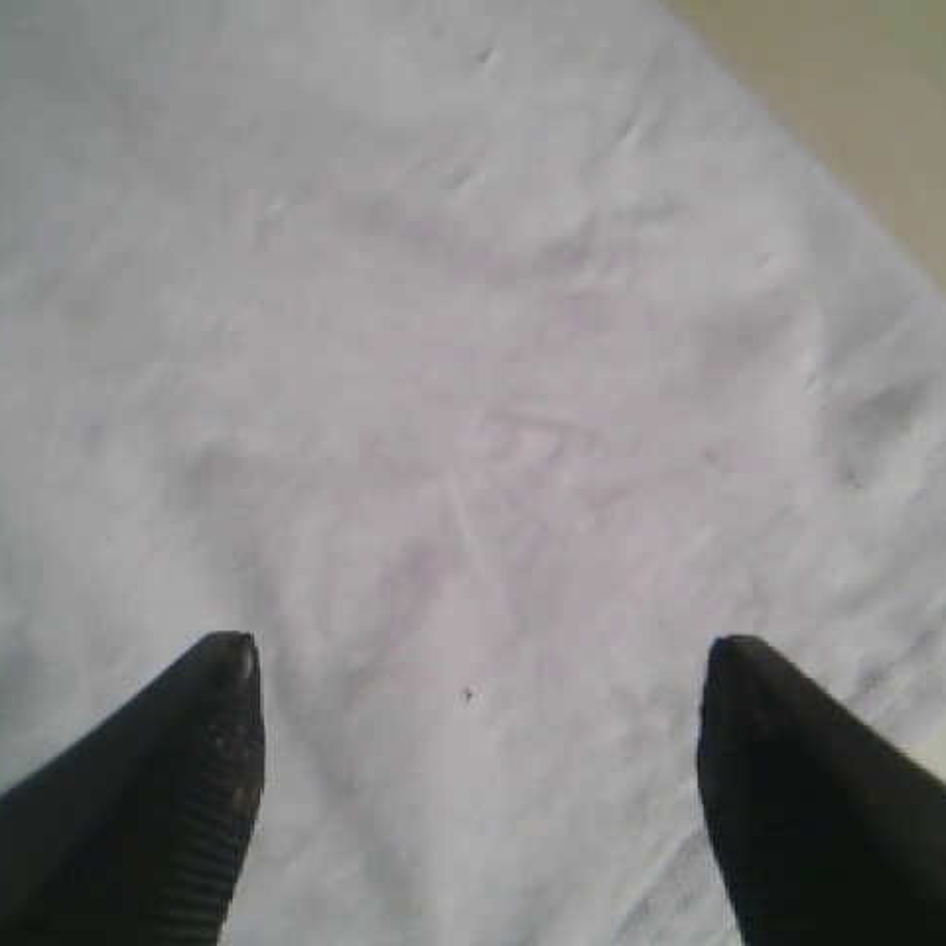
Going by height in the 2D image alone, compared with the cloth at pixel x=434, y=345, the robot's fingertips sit lower.
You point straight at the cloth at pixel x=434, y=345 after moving 0.9 cm to the left and 1.5 cm up.
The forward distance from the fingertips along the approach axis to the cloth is 10.9 cm.
